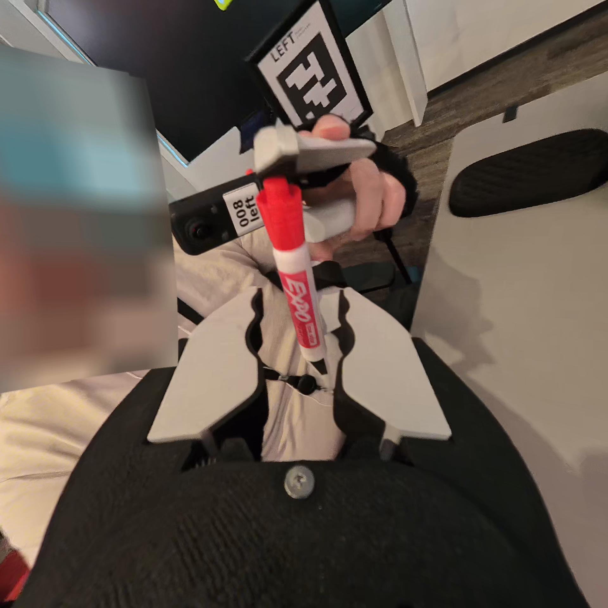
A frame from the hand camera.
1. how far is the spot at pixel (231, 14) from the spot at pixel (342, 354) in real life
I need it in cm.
Around 166.9 cm.
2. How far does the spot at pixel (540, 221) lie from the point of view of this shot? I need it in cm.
It's roughly 33.9 cm from the lens.
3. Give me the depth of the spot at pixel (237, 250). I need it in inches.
Around 17.2 in.
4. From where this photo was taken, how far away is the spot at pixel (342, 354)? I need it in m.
About 0.086 m from the camera.
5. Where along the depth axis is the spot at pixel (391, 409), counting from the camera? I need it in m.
It's roughly 0.068 m from the lens.
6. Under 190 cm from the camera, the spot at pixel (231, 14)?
Yep
